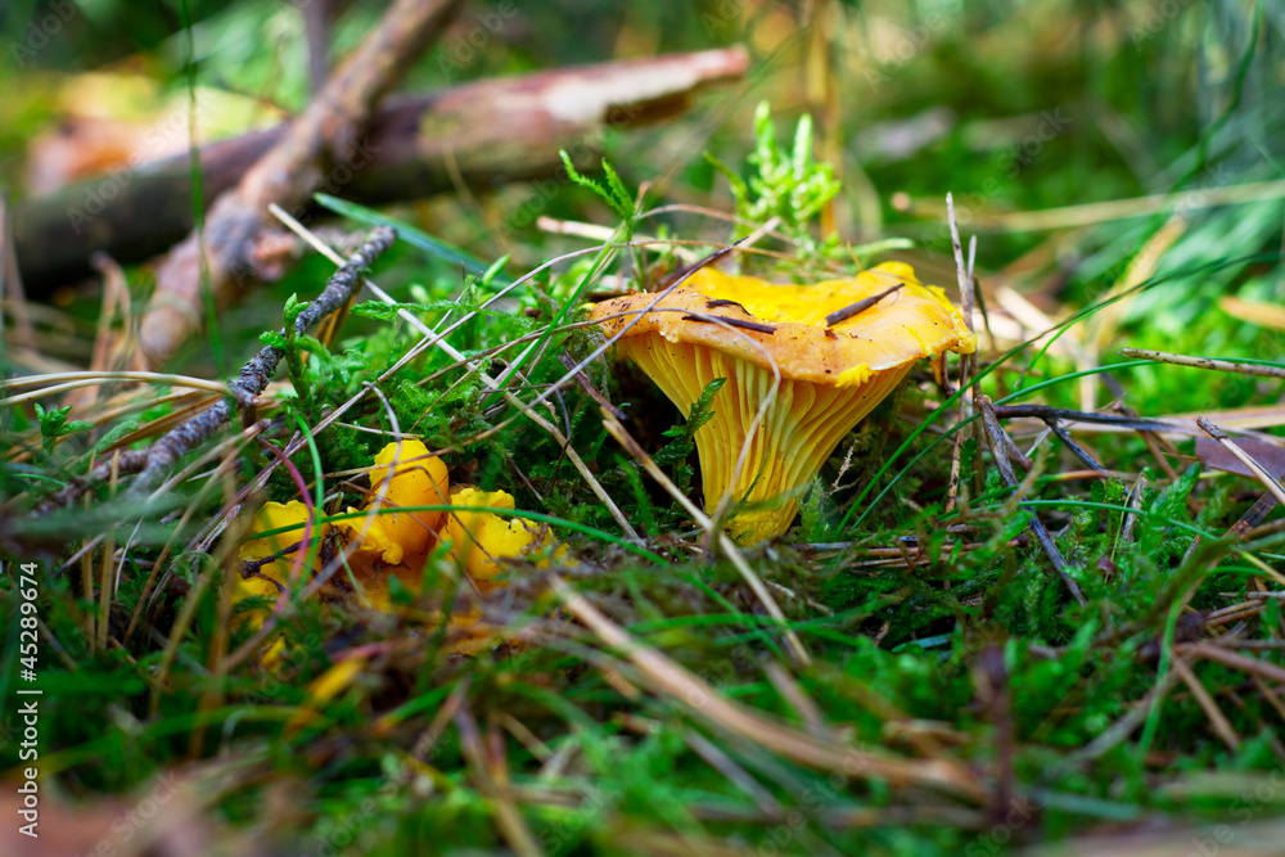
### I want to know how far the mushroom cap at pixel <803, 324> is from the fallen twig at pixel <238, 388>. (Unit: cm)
8.5 cm

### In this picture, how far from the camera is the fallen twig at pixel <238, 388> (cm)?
14.8 cm

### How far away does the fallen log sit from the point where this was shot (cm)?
27.2 cm

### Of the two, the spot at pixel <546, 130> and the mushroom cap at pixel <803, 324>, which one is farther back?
the spot at pixel <546, 130>

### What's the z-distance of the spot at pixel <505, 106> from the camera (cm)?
27.5 cm

